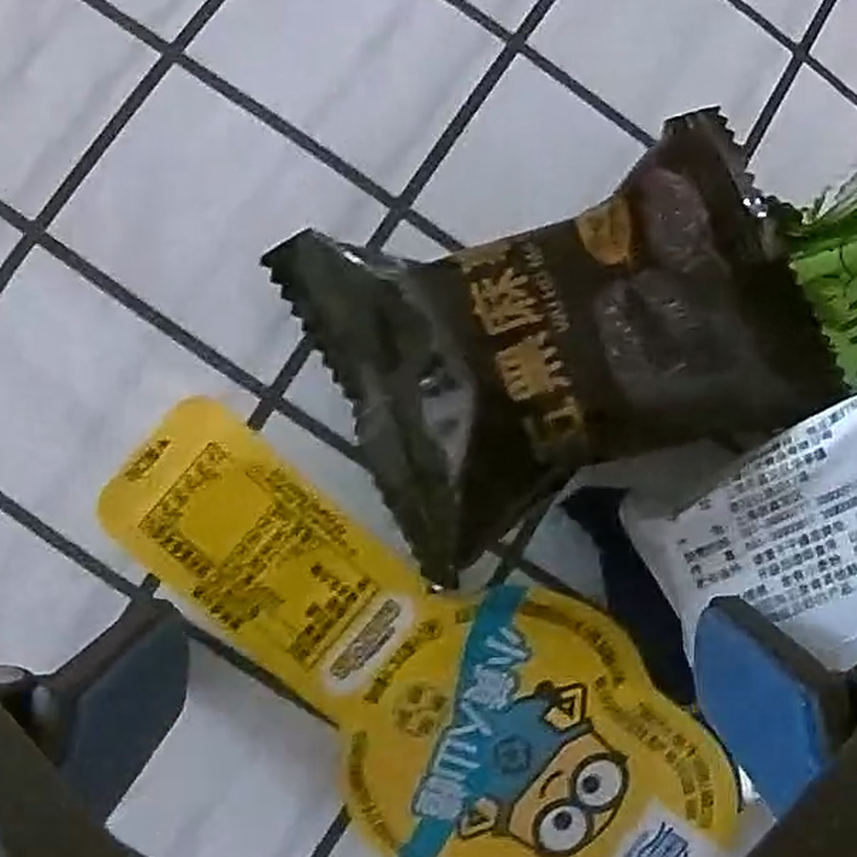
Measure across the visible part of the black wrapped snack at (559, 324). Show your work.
True span: about 7.0 cm
Opposite edges: (352, 417), (766, 233)
Apparent span = sqrt((766 - 352)^2 + (417 - 233)^2) = 453 px
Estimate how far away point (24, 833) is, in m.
0.07
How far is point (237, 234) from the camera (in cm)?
17.0
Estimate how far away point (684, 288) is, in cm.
15.3
